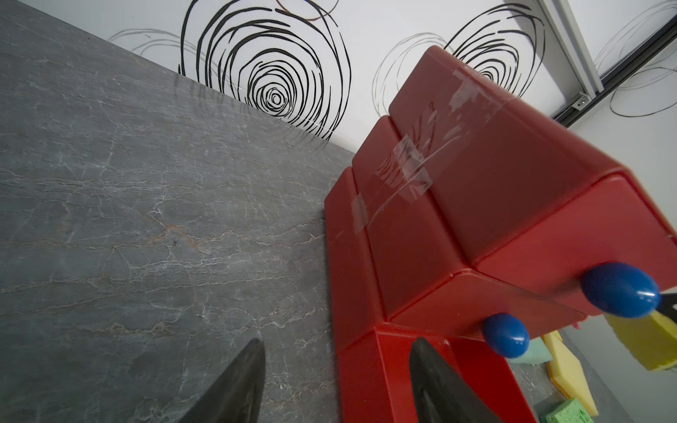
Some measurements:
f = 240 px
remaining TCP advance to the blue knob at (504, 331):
5.9 cm
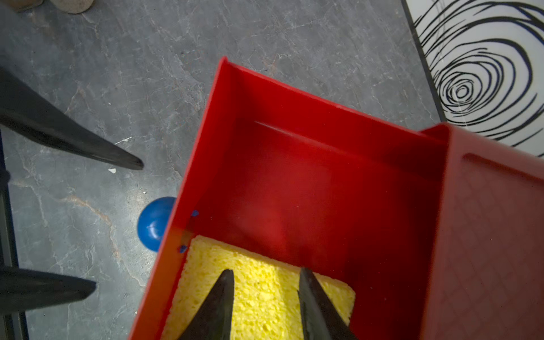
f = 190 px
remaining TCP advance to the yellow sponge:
1.4 cm
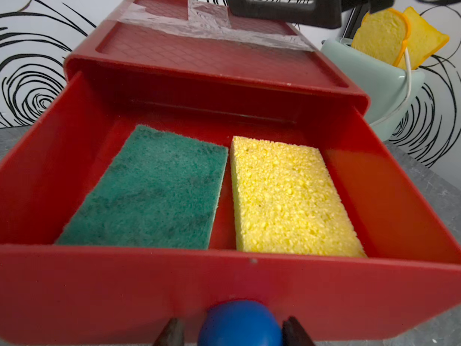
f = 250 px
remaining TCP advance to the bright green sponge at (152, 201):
6.2 cm
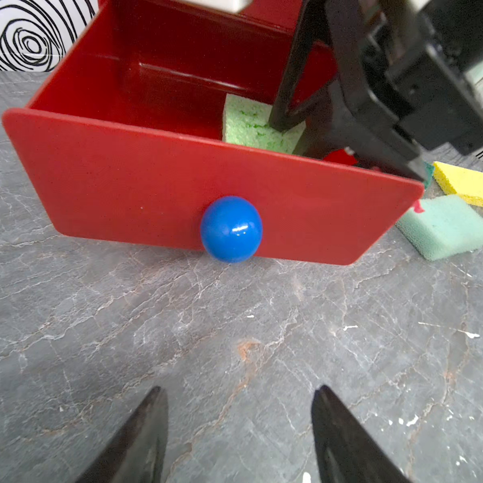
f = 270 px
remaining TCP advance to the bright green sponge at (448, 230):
23.1 cm
